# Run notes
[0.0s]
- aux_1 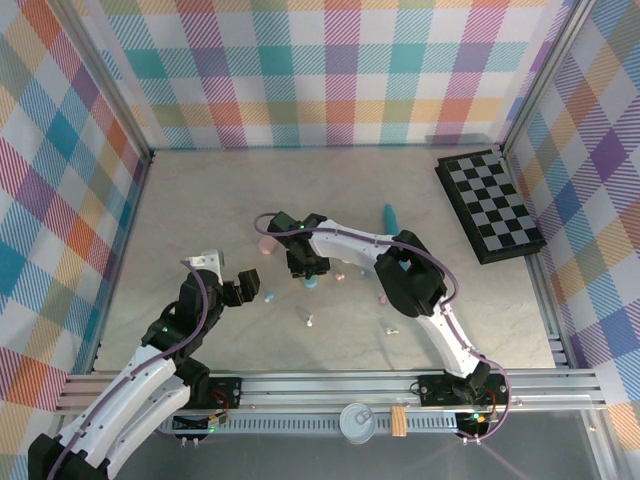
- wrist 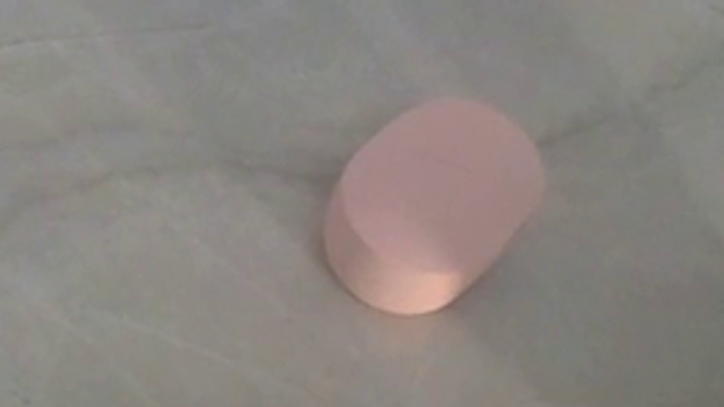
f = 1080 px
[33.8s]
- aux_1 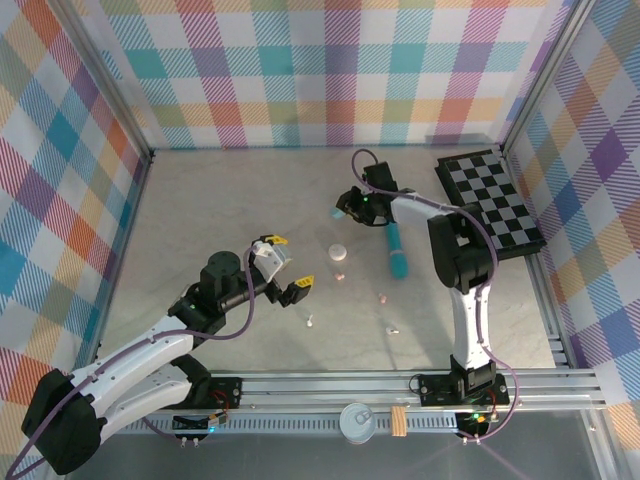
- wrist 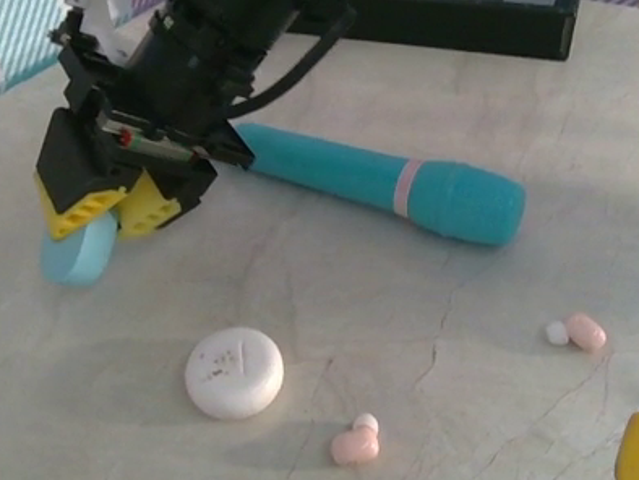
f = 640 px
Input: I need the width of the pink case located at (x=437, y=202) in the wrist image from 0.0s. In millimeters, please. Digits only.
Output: 41
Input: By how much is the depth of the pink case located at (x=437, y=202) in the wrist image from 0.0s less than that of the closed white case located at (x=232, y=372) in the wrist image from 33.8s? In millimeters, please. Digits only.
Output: 60
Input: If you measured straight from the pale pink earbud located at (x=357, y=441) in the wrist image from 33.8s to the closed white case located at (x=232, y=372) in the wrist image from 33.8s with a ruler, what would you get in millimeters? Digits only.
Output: 68
